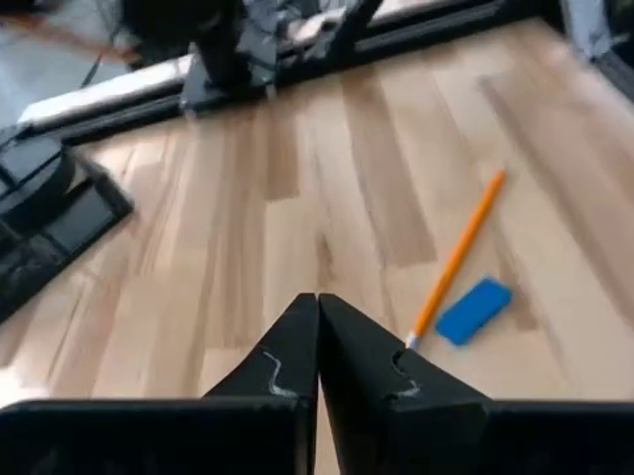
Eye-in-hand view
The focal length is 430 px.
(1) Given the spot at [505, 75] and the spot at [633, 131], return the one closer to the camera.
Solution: The nearer to the camera, of the spot at [505, 75] and the spot at [633, 131], is the spot at [633, 131].
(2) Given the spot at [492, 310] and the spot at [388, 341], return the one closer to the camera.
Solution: The nearer to the camera, of the spot at [492, 310] and the spot at [388, 341], is the spot at [388, 341].
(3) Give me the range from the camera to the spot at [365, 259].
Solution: Seen from the camera, the spot at [365, 259] lies at a depth of 33.1 centimetres.
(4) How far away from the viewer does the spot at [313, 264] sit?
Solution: The camera depth at the spot at [313, 264] is 34.0 centimetres.
